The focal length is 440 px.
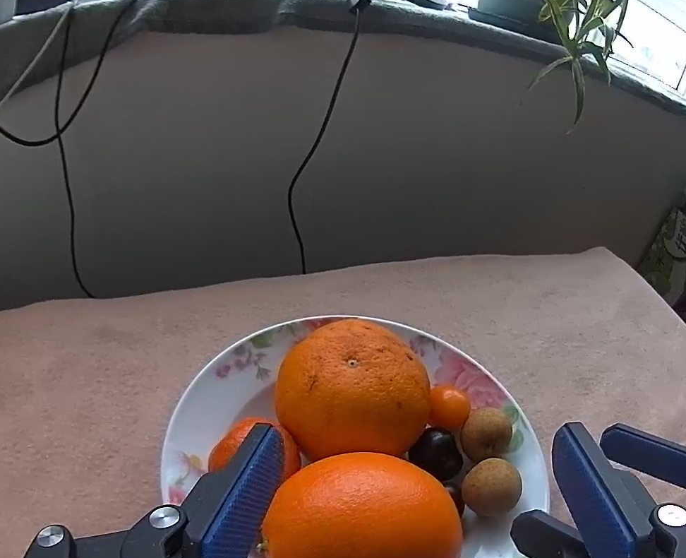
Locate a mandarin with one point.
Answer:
(233, 445)

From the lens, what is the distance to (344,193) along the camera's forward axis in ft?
1.445

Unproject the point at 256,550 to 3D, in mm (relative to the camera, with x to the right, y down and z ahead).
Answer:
(-41, 111, 154)

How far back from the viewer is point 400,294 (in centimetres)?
31.7

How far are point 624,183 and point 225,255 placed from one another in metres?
0.578

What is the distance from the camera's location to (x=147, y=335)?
25.8cm

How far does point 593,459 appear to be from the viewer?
0.081 meters

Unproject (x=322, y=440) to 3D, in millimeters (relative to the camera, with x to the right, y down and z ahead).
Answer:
(-10, 65, 168)

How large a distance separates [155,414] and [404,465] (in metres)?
0.142

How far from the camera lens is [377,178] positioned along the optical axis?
440 mm

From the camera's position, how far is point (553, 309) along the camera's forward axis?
0.323 meters

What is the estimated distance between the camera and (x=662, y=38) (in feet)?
3.970

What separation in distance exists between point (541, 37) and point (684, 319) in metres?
0.590

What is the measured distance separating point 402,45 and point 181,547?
0.409 meters

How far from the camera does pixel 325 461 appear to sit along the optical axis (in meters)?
0.149

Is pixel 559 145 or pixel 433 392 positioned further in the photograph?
pixel 559 145

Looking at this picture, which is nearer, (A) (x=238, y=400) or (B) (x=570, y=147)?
(A) (x=238, y=400)

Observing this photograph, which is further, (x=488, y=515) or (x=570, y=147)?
(x=570, y=147)
